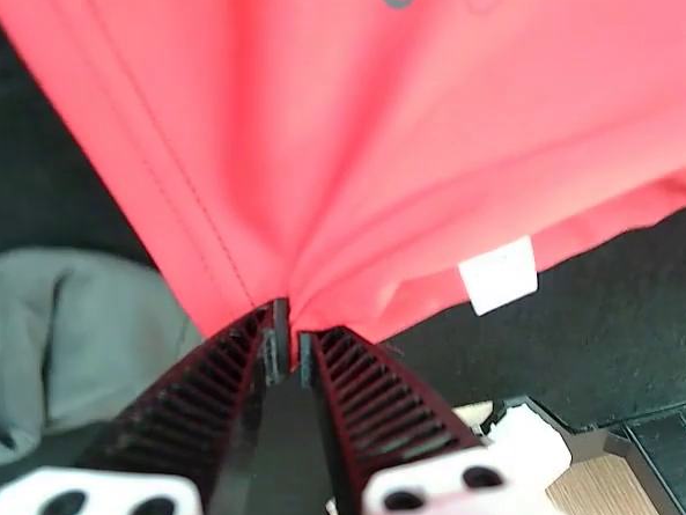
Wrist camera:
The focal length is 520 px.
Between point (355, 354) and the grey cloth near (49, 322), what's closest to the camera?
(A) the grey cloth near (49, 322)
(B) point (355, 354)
(B) point (355, 354)
